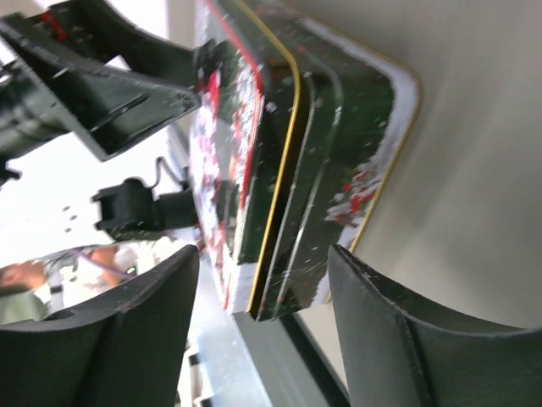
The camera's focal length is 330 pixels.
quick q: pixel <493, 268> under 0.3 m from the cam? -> Yes
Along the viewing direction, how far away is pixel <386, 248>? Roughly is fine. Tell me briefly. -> The z-distance from the camera to pixel <386, 248> is 0.18 m.
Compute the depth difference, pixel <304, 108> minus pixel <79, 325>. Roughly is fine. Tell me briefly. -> The difference in camera distance, pixel <304, 108> minus pixel <79, 325>, is 0.07 m.
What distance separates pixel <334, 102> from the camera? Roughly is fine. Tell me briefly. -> The distance from the camera to pixel <334, 102> is 0.13 m.
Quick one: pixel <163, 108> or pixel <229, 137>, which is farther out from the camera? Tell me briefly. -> Of pixel <229, 137> and pixel <163, 108>, the one farther from the camera is pixel <163, 108>.
